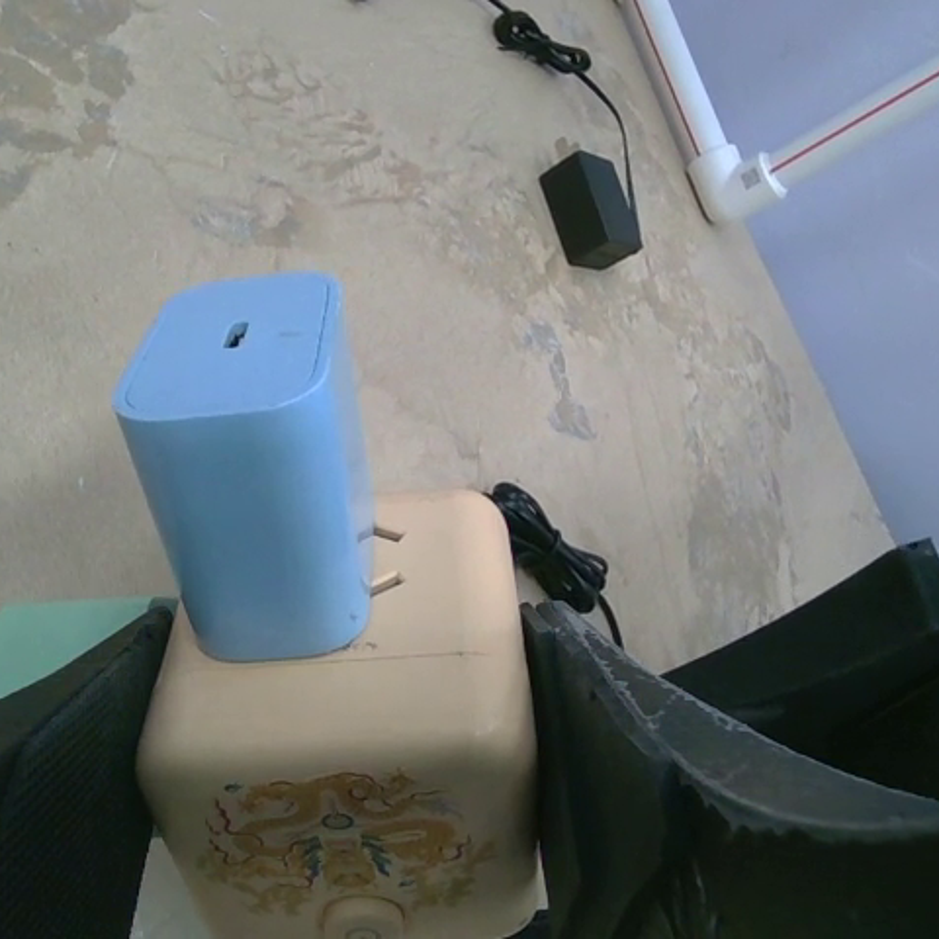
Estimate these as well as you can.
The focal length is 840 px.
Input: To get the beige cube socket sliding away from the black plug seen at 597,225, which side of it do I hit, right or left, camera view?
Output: right
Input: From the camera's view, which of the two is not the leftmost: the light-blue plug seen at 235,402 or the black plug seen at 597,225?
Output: the black plug
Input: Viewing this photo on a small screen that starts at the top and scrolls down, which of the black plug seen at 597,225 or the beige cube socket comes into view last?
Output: the beige cube socket
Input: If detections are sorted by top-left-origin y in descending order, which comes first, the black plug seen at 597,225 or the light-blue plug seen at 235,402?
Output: the light-blue plug
